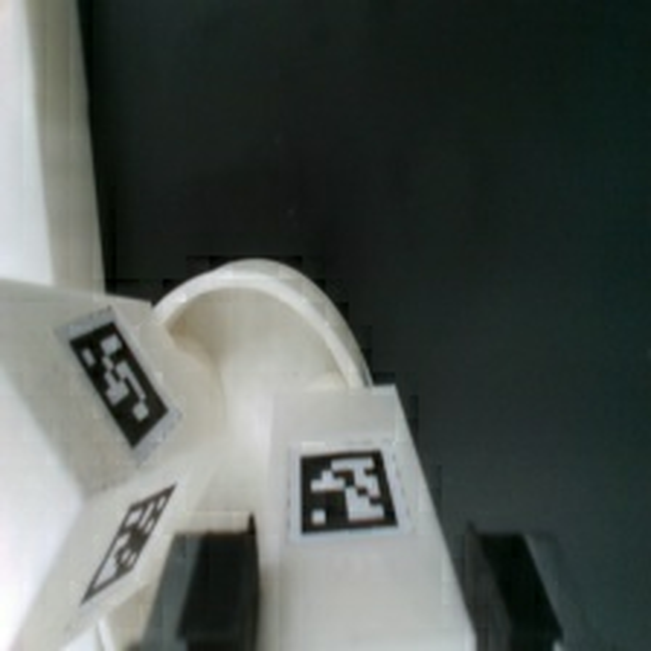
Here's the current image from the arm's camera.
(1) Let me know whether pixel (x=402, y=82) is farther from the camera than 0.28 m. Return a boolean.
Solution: false
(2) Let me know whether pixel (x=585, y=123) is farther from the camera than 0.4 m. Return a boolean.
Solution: false
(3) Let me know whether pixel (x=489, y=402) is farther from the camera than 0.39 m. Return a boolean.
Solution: false
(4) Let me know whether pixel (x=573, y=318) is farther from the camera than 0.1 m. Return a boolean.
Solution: true
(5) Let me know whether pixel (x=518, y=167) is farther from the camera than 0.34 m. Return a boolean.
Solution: false
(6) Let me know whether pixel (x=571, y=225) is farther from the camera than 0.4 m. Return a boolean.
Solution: false
